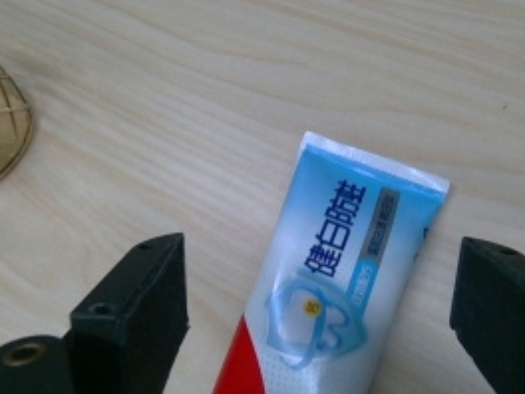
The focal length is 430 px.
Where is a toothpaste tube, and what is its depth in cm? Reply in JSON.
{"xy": [360, 201], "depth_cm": 15.6}
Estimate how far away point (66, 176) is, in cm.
19.8
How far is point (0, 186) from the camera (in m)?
0.201
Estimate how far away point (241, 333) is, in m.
0.135
